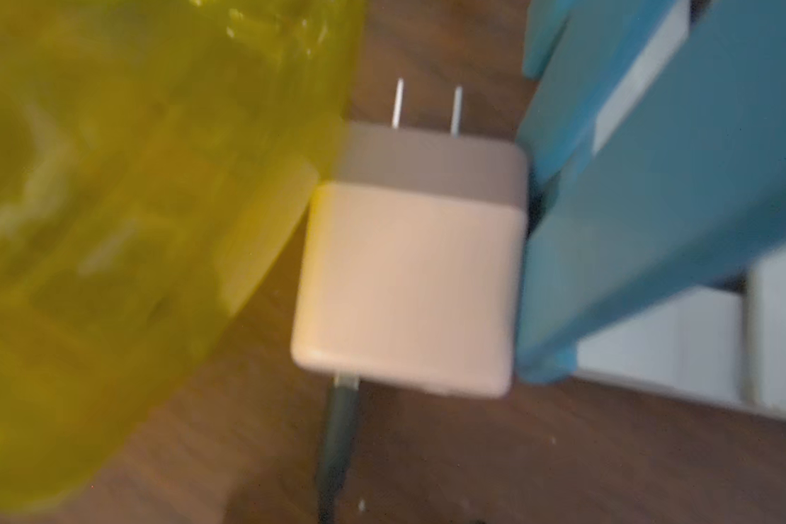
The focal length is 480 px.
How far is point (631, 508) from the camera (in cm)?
9.7
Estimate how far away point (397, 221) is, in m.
0.092
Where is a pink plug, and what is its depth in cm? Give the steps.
Pixel: (409, 267)
Endpoints: (398, 385), (433, 131)
Apparent size = √((433 - 398)² + (385 - 131)²) = 256 px
True size ≈ 4.8 cm
Distance from the camera = focal length · true size / apparent size = 480 · 4.8 / 256 = 9.0 cm
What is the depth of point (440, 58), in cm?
12.0
